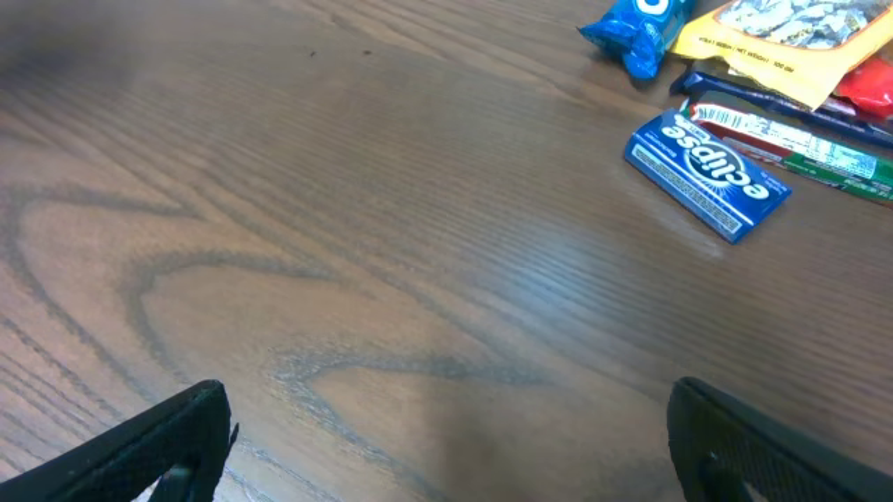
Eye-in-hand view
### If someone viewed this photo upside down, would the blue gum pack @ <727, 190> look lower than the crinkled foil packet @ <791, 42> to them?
no

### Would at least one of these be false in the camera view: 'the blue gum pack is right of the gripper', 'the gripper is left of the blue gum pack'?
no

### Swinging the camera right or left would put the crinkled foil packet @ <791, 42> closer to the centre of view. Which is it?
right

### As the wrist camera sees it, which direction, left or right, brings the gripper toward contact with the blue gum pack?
right

